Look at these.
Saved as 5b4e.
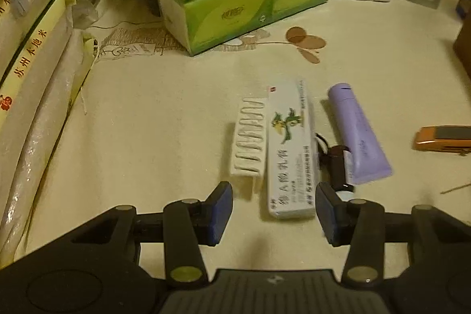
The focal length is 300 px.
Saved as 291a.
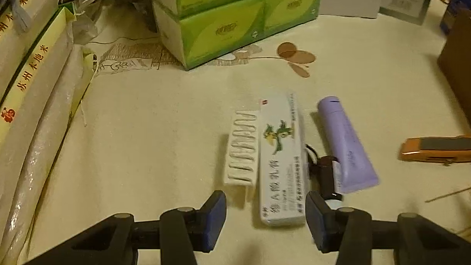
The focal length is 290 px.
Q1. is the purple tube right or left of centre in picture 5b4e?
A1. Right

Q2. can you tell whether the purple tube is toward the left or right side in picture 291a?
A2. Right

